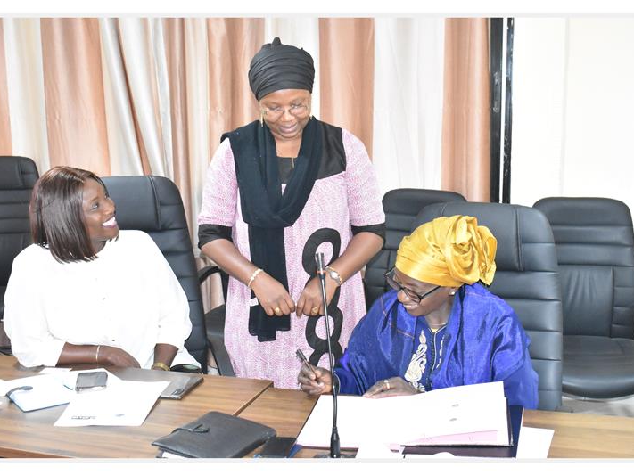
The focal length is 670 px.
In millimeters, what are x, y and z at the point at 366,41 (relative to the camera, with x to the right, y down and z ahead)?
(228, -913, 3130)

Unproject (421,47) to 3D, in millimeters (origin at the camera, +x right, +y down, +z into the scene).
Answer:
(479, -873, 3086)

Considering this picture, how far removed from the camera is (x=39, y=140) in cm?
368

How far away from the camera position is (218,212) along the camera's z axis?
6.75 ft

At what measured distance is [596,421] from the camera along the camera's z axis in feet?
4.86

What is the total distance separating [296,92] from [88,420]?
1012 millimetres

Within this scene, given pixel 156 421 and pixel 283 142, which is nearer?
pixel 156 421

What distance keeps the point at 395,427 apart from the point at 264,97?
0.99 meters

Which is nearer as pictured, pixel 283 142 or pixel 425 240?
pixel 425 240

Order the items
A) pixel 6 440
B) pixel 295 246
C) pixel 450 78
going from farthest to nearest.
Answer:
pixel 450 78, pixel 295 246, pixel 6 440

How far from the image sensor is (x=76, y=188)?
6.43 feet

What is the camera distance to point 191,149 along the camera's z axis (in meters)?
3.45

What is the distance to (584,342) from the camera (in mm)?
2680

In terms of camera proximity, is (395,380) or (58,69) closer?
(395,380)

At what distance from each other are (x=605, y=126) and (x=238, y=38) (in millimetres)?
1739

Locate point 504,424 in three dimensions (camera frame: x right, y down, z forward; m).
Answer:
(0.38, 0.38, 1.35)

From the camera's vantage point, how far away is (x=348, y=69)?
3180mm

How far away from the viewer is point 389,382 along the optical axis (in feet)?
5.21

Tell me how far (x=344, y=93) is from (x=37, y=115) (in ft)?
5.57

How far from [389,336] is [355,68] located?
1740 millimetres

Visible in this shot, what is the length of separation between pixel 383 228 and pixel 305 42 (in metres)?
1.37

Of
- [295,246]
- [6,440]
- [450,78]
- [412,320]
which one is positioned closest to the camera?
[6,440]

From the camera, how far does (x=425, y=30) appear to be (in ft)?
10.0
